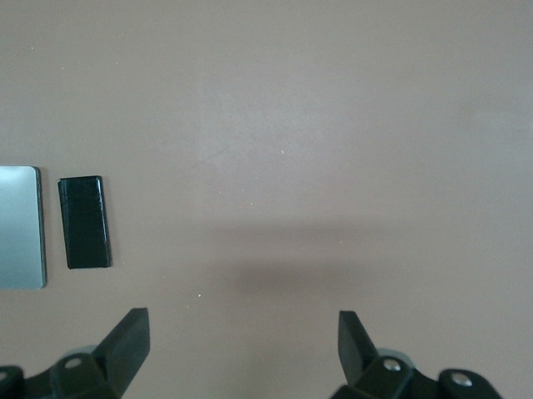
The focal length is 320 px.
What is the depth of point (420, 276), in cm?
54.9
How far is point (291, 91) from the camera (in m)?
0.524
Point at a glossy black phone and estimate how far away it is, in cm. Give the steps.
Position in the image: (86, 233)
Endpoints: (79, 177), (89, 267)
Span in the image = √((89 - 79)² + (267 - 177)²) = 91 px
Actual span ≈ 15.6 cm
Distance from the camera = focal length × actual span / span in the image = 320 × 15.6 / 91 = 54.9 cm
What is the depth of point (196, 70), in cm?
52.3
